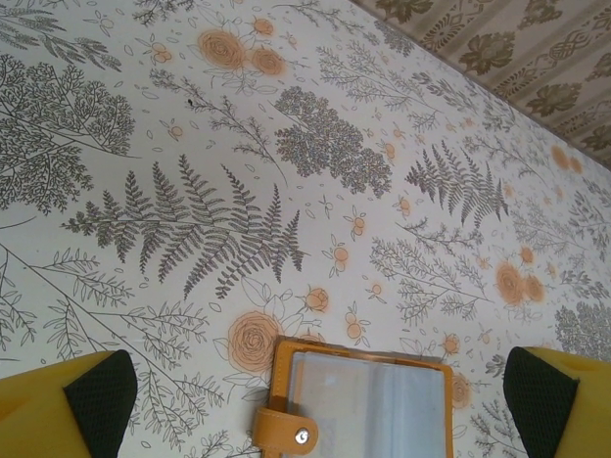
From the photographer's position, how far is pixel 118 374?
0.292 ft

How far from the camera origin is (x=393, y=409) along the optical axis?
10.91 inches

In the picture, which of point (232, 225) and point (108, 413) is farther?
point (232, 225)

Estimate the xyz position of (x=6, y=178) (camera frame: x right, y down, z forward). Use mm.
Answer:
(-172, -29, 219)

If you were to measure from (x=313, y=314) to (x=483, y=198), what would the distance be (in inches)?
10.31

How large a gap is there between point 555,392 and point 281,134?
280mm

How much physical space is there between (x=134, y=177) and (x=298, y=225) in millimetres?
122

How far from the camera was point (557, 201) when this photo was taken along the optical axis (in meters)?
0.506

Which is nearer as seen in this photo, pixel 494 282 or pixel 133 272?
pixel 133 272

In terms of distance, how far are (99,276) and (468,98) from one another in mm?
459

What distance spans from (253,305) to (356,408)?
0.102 metres

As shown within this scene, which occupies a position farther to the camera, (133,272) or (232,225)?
(232,225)

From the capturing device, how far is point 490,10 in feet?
1.455

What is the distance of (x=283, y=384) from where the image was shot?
0.250 meters

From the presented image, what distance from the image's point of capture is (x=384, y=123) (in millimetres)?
388

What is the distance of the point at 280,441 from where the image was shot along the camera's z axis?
0.743 ft

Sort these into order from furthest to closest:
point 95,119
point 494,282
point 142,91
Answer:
point 494,282 → point 142,91 → point 95,119

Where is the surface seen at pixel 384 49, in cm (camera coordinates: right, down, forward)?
(8.9, -20.3, 42.7)

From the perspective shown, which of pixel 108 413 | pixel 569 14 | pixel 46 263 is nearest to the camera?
pixel 108 413

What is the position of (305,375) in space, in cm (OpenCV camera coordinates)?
(0.0, 9.8, 25.6)

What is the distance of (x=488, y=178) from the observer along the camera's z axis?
445mm

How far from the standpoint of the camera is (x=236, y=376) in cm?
24.4

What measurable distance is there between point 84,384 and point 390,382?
9.70 inches
